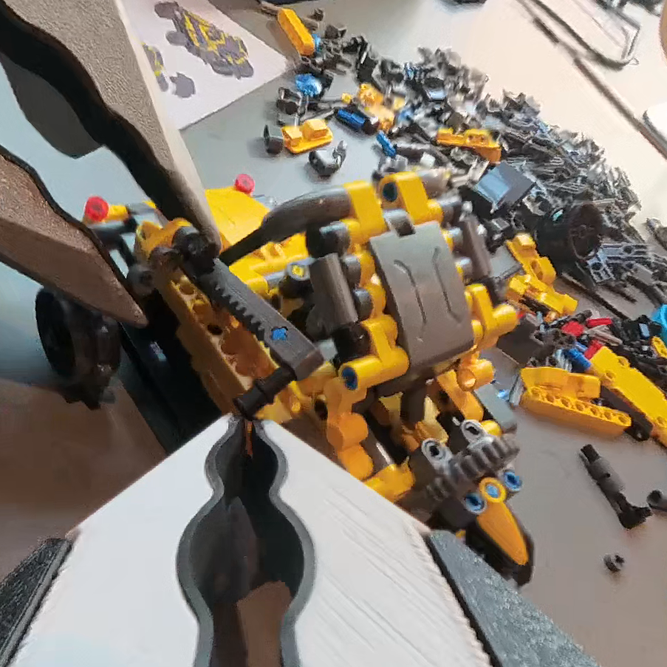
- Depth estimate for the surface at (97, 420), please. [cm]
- 19.1 cm
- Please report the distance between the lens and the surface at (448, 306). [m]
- 0.159 m
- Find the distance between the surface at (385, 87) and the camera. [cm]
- 42.9 cm
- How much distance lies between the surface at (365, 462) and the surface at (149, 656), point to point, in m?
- 0.090 m
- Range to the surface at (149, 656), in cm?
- 6.5 cm
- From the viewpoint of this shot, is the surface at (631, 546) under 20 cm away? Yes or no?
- No
